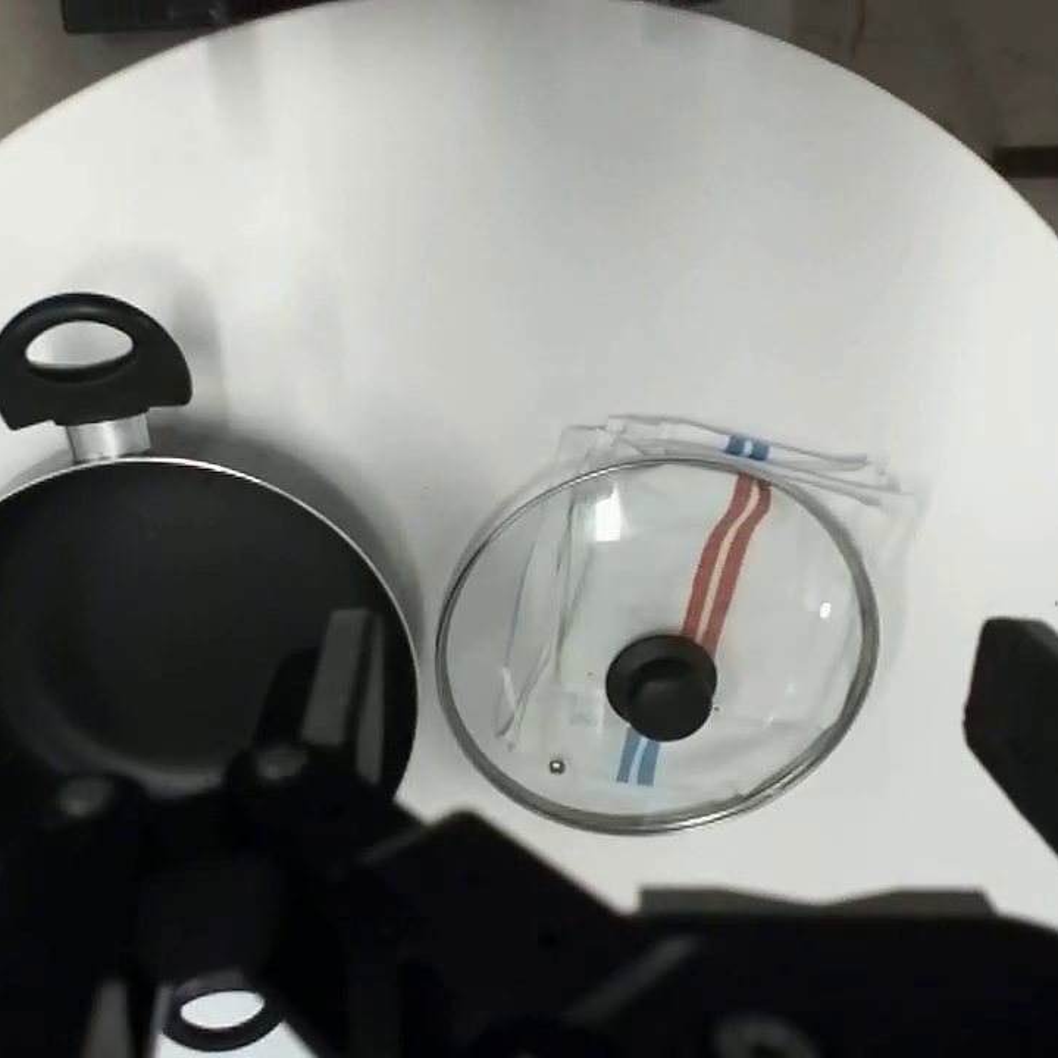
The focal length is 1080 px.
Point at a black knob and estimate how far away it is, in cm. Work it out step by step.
Position in the image: (670, 697)
Edge pixels: (606, 688), (716, 688)
Apparent size = 716 − 606 = 110 px
True size ≈ 6.0 cm
Distance from the camera = focal length × true size / apparent size = 1080 × 6.0 / 110 = 58.9 cm
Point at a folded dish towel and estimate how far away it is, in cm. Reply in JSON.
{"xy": [807, 460], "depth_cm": 60.8}
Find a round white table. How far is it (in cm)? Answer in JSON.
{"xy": [557, 219], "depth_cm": 55.7}
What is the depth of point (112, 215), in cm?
53.7
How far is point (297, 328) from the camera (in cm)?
56.4
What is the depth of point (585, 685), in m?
0.625
